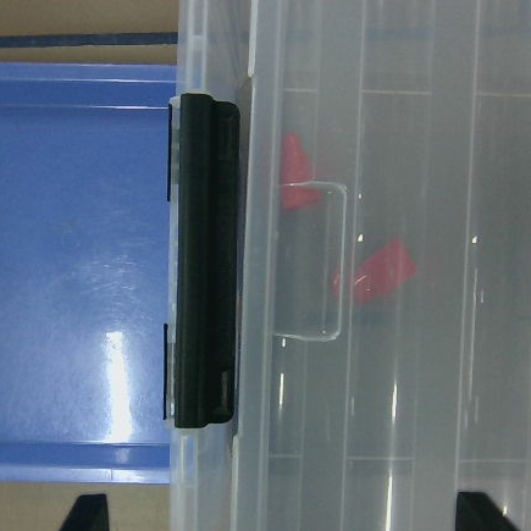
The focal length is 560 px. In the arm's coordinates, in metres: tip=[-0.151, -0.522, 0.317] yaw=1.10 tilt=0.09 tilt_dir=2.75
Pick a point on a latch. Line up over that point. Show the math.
Latch: at (202, 255)
Spot straight below the gripper: (259, 357)
Error right in the picture ≈ -0.033 m
Error up in the picture ≈ 0.076 m
Picture right, in the arm's axes = (cos(yaw), sin(yaw)) = (cos(1.10), sin(1.10)) = (0.454, 0.891)
Picture up, in the arm's axes = (-sin(yaw), cos(yaw)) = (-0.891, 0.454)
Move = error right * picture right + error up * picture up = -0.033 * (0.454, 0.891) + 0.076 * (-0.891, 0.454) = (-0.083, 0.005) m
Goal = tip + move = (-0.151, -0.522) + (-0.083, 0.005) = (-0.234, -0.517) m
Distance to move = sqrt((-0.083)^2 + 0.005^2) = 0.083 m
Already lined up (within 0.02 m)? 0.083 >= 0.02, so no
